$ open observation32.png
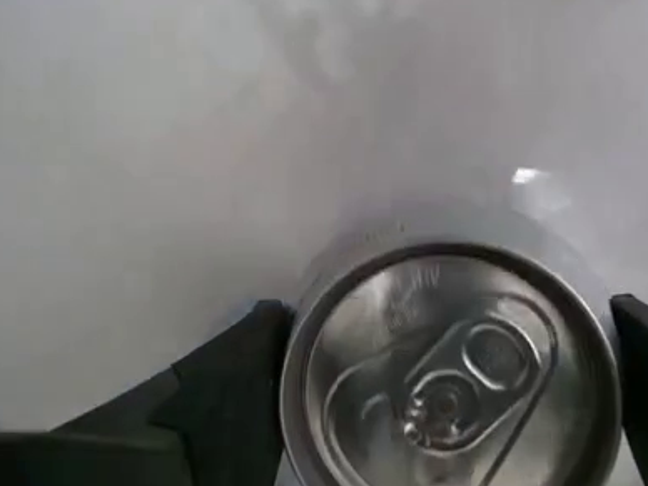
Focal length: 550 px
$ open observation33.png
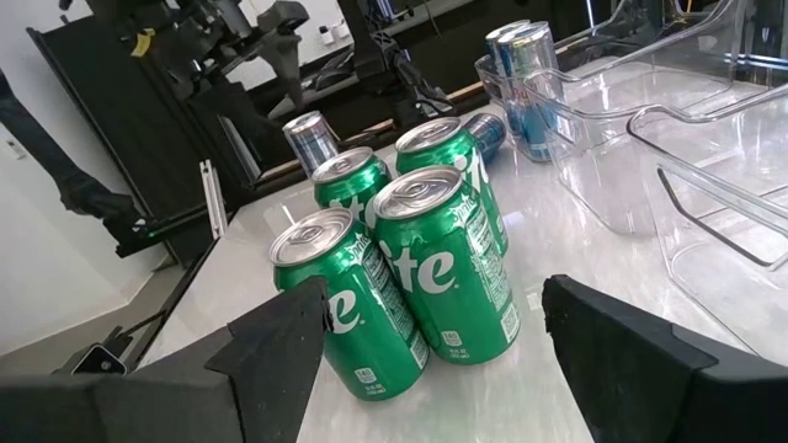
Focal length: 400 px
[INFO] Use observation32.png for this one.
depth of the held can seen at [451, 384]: 9.6 centimeters.
